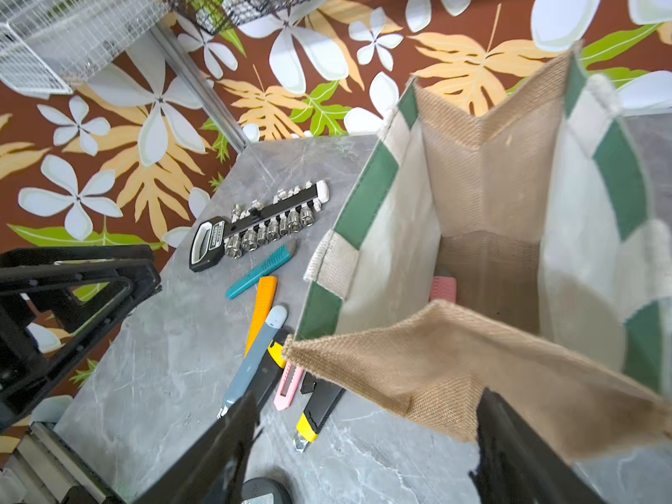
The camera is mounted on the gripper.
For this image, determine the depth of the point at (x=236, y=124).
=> 84.1 cm
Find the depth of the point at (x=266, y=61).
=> 63.7 cm
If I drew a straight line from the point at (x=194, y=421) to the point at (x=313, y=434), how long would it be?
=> 20.5 cm
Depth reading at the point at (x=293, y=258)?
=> 53.2 cm
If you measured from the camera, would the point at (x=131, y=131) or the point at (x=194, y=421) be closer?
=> the point at (x=194, y=421)
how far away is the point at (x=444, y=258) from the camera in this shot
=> 39.3 cm
